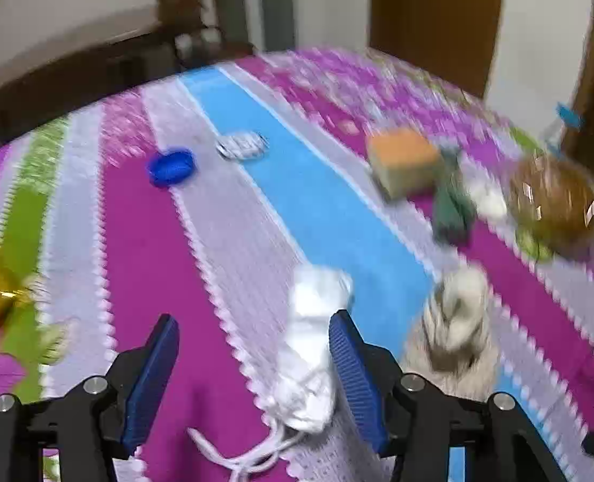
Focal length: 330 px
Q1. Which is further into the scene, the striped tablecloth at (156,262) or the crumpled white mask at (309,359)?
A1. The striped tablecloth

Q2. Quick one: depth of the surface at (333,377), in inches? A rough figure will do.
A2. 5 in

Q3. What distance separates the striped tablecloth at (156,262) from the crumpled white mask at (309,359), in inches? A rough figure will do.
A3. 5 in

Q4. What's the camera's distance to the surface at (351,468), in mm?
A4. 122 mm

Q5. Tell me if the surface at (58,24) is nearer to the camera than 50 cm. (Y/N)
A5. N

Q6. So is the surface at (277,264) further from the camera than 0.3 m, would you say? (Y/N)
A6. N

